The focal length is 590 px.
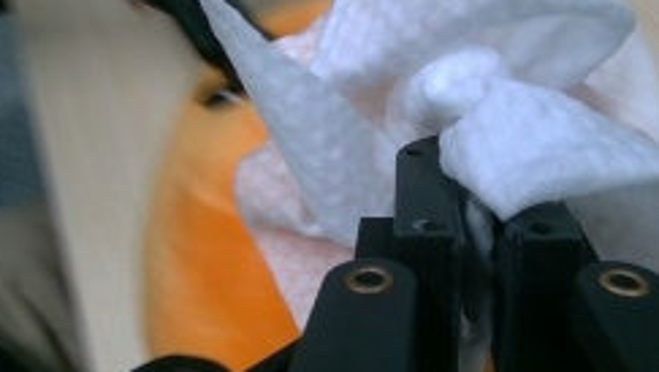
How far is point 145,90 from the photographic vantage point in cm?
28.7

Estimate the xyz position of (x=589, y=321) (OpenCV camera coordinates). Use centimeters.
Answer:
(2.8, 1.4, 6.1)

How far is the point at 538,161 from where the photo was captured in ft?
0.270

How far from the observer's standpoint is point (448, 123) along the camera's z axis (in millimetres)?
96

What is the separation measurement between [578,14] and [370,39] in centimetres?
3.6

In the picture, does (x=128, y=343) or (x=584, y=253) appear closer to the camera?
(x=584, y=253)

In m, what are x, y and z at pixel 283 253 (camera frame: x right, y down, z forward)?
(-0.007, 0.011, 0.103)

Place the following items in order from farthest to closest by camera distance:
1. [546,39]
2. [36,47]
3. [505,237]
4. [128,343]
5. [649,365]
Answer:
[36,47], [128,343], [546,39], [505,237], [649,365]

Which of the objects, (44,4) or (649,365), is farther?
(44,4)

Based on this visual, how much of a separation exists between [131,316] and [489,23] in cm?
17.2

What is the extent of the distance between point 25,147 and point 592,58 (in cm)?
129.4

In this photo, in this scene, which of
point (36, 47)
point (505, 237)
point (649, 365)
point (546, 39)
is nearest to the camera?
point (649, 365)

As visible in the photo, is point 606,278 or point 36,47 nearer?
point 606,278

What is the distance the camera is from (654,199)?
0.278 ft

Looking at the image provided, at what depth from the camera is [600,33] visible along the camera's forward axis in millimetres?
97

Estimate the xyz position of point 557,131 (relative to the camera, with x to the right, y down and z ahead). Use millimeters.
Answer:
(34, -8, 85)

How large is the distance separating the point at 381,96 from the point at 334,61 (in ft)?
0.036

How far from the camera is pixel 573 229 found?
7.2cm

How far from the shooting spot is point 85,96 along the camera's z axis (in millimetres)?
292

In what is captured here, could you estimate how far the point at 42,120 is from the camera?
0.942 ft

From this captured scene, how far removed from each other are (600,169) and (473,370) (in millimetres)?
34

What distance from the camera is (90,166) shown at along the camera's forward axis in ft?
0.869

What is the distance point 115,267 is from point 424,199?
180mm
